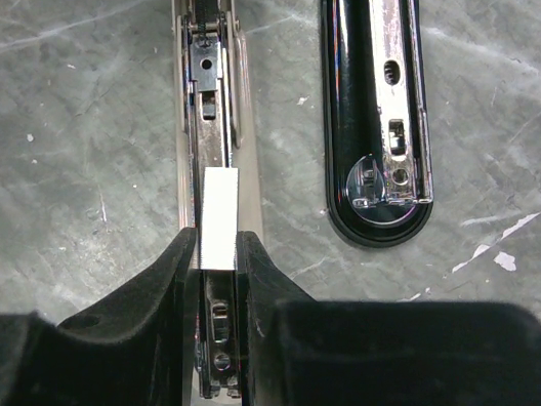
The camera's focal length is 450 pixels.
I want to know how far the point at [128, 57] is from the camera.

18.9cm

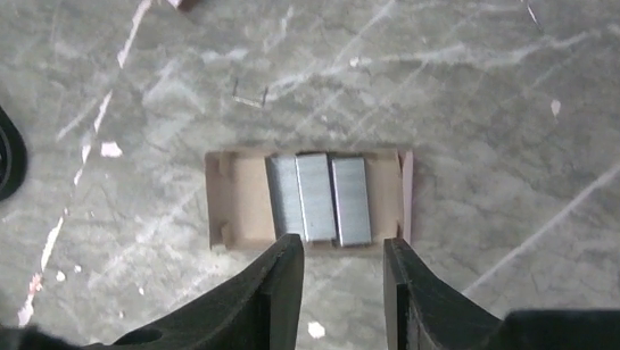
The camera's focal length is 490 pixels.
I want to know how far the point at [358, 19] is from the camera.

18.9cm

